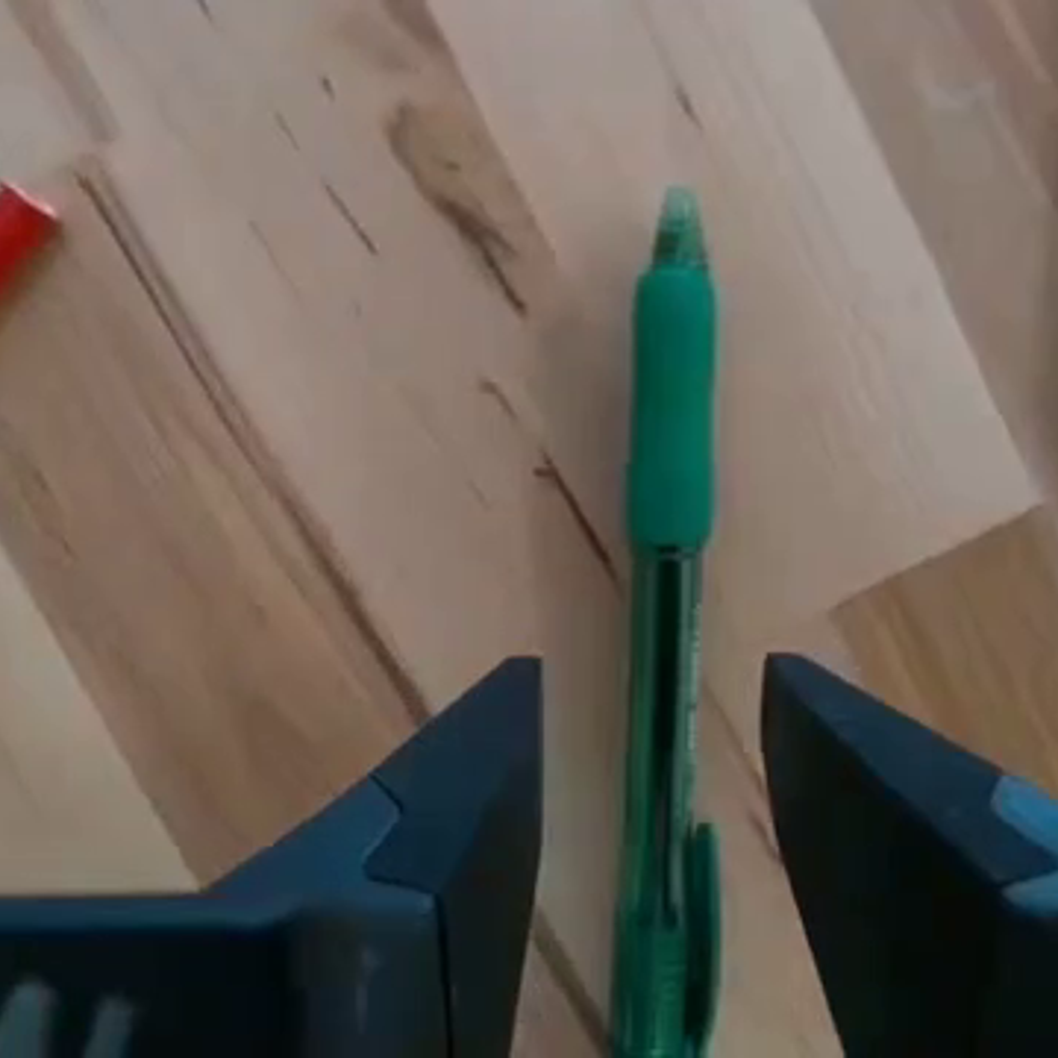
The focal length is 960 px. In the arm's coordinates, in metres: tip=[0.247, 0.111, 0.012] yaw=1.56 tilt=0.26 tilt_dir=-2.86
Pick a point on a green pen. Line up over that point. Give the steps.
Green pen: pixel (668, 850)
Spot straight below the gripper: (664, 654)
Offset right in the image: about 0.000 m
Offset up in the image: about -0.027 m
Image right, in the arm's axes = (cos(yaw), sin(yaw)) = (cos(1.56), sin(1.56)) = (0.011, 1.000)
Image up, in the arm's axes = (-sin(yaw), cos(yaw)) = (-1.000, 0.011)
Move = offset right * image right + offset up * image up = 0.000 * (0.011, 1.000) + (-0.027) * (-1.000, 0.011) = (0.027, 0.000) m
Target = tip + move = (0.247, 0.111) + (0.027, 0.000) = (0.274, 0.111) m
Distance to move = sqrt(0.027^2 + 0.000^2) = 0.027 m
Lined up to begin with (within 0.02 m)? 0.027 >= 0.02, so no
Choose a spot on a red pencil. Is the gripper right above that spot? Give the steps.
Red pencil: pixel (10, 224)
Spot straight below the gripper: (664, 654)
Offset right in the image: about -0.090 m
Offset up in the image: about 0.057 m
Image right, in the arm's axes = (cos(yaw), sin(yaw)) = (cos(1.56), sin(1.56)) = (0.011, 1.000)
Image up, in the arm's axes = (-sin(yaw), cos(yaw)) = (-1.000, 0.011)
Move = offset right * image right + offset up * image up = -0.090 * (0.011, 1.000) + 0.057 * (-1.000, 0.011) = (-0.058, -0.089) m
Target = tip + move = (0.247, 0.111) + (-0.058, -0.089) = (0.189, 0.022) m
Distance to move = sqrt((-0.058)^2 + (-0.089)^2) = 0.106 m
Lined up (within 0.02 m)? 0.106 >= 0.02, so no
